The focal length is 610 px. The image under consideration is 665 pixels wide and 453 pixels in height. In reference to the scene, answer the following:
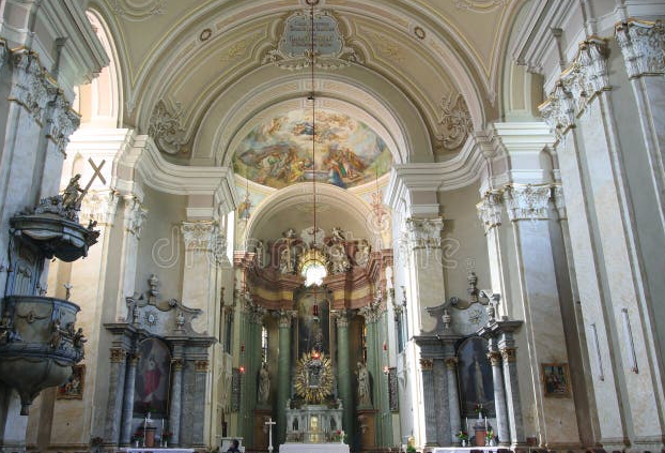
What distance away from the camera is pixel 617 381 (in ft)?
22.1

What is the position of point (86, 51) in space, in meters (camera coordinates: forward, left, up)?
(8.53, 3.49, 2.47)

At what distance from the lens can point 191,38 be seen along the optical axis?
43.7 feet

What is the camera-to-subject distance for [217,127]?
50.2 ft

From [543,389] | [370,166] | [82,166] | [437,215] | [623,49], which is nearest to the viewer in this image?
[623,49]

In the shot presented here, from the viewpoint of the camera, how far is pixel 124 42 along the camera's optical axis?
12178 mm

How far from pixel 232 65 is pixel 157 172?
347 cm

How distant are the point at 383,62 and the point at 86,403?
10.5 metres

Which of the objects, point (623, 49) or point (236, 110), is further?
point (236, 110)

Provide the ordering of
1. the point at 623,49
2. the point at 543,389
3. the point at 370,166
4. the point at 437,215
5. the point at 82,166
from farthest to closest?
the point at 370,166 → the point at 437,215 → the point at 82,166 → the point at 543,389 → the point at 623,49

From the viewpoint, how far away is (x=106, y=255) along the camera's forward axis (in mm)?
11345

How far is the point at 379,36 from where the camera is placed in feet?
48.4

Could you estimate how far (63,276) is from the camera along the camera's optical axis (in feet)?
35.5

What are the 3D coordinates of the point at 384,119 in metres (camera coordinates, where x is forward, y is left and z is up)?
(16.34, -1.38, 2.86)

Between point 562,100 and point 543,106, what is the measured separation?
398 millimetres

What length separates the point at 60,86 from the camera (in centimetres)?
810

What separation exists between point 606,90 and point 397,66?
885 cm

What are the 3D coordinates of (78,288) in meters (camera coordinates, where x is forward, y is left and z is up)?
(10.98, 4.67, -1.14)

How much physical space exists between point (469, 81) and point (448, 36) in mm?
1096

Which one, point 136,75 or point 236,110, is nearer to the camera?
point 136,75

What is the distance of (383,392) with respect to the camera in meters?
21.1

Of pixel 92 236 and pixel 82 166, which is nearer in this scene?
pixel 92 236

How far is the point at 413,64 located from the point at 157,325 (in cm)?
856
